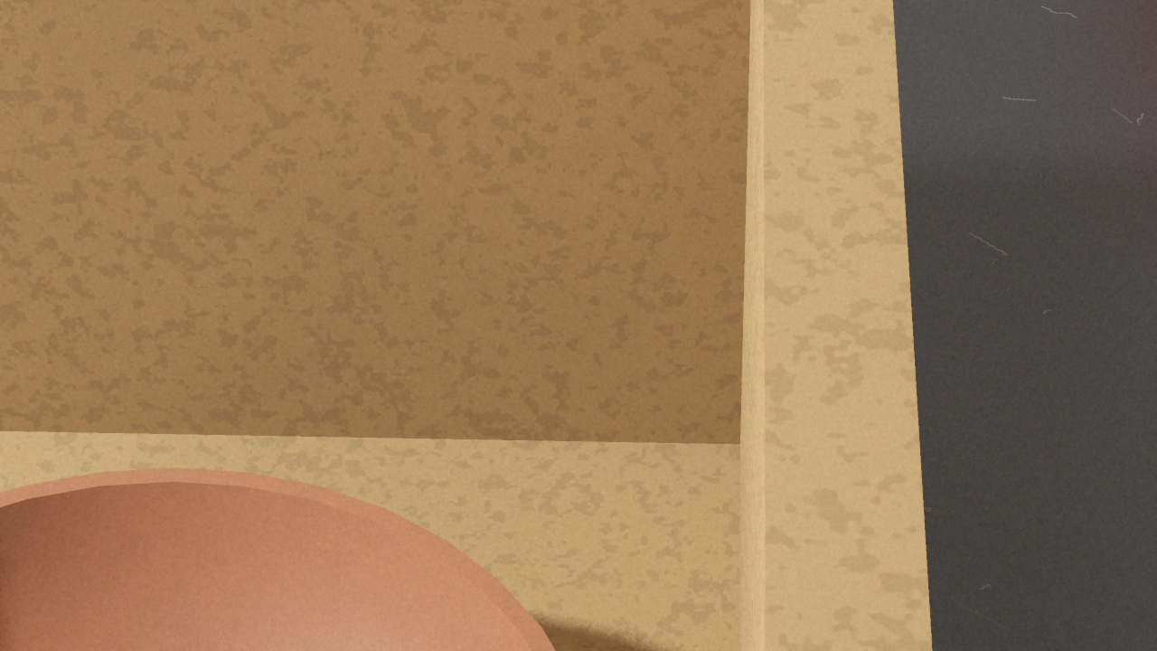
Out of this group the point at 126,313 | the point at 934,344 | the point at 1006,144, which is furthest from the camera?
the point at 1006,144

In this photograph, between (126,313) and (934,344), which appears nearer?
(126,313)

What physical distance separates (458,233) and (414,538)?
2.44 inches

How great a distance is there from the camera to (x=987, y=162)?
1.836ft

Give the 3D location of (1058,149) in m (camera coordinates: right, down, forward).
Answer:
(0.092, -0.034, 0.562)

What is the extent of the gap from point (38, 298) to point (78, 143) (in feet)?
0.112

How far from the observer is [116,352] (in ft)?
1.608

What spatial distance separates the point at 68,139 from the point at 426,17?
0.063m

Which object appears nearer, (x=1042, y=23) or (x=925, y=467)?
(x=925, y=467)

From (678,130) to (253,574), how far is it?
0.094 metres

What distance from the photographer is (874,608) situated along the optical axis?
0.785 feet

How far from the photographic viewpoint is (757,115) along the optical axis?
335 millimetres

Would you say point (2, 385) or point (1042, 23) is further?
point (1042, 23)

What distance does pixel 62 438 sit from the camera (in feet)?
1.646

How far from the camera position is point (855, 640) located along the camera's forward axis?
0.777 feet

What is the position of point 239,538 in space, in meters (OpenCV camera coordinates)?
(-0.051, 0.032, 0.440)

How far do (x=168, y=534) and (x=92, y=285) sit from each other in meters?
0.058

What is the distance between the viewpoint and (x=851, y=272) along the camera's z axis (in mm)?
272

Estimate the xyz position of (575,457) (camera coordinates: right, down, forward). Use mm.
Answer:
(-1, 22, 496)

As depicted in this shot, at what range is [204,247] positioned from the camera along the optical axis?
47.4 centimetres

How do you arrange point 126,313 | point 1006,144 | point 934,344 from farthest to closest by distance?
point 1006,144, point 934,344, point 126,313

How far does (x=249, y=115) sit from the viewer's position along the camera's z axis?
45.6 cm

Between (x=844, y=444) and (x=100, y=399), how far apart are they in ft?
0.868
